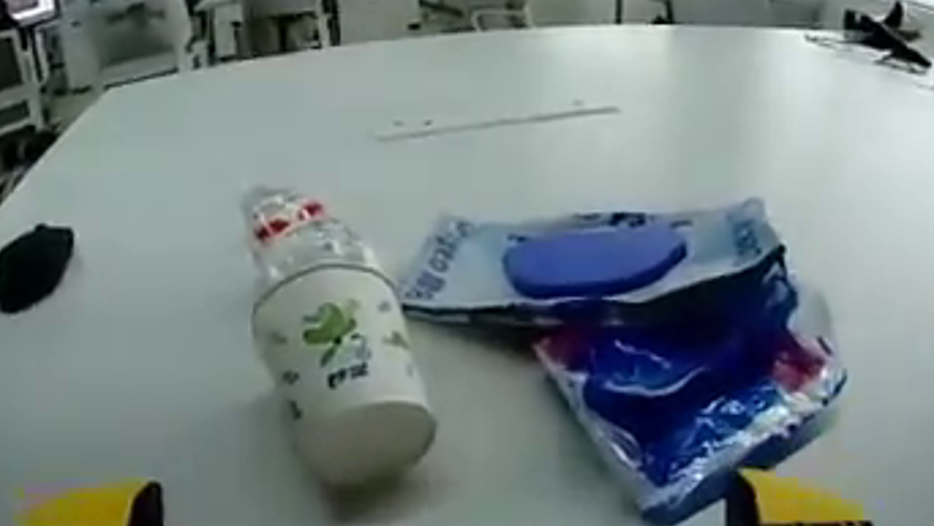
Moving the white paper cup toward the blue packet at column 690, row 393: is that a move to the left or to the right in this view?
right
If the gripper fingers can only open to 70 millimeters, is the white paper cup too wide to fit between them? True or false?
false
